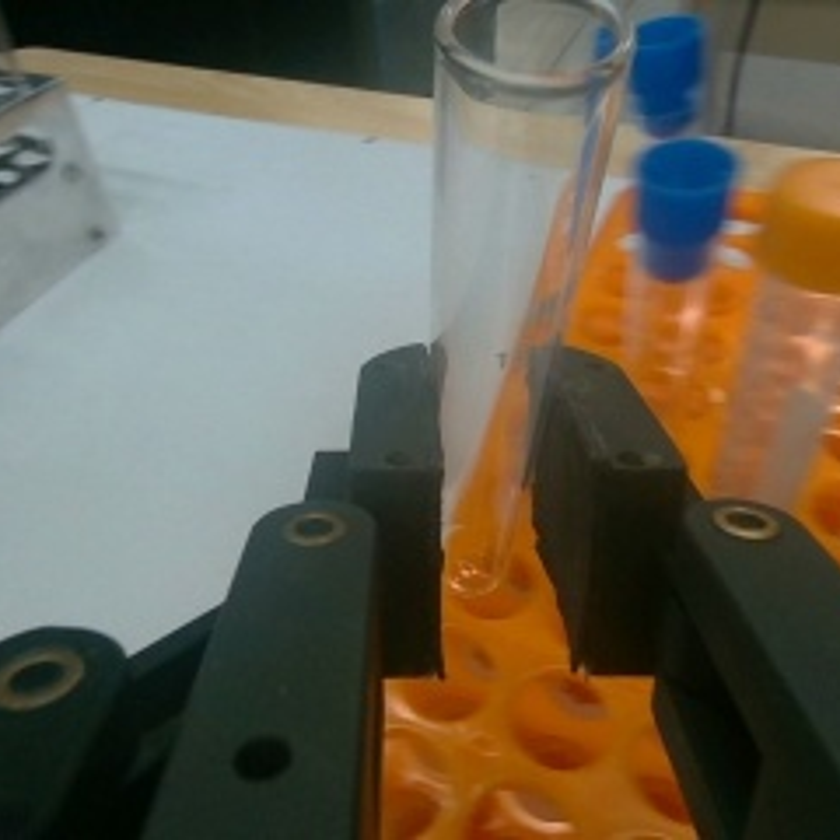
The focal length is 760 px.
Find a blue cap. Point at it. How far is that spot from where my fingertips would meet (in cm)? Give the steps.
Where the fingertips would meet: pixel (489, 464), depth ≈ 11.2 cm
Blue cap: pixel (684, 166), depth ≈ 12.0 cm
Forward = object depth - fingertip depth = 12.0 - 11.2 = 0.8 cm
Right of the fingertips ≈ 3.1 cm
Down from the fingertips ≈ -4.6 cm
Distance = √(forward² + right² + down²) = √(0.8² + 3.1² + (-4.6)²) = 5.6 cm
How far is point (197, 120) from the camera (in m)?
0.45
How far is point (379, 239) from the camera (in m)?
0.34
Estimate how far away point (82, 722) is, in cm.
5.4
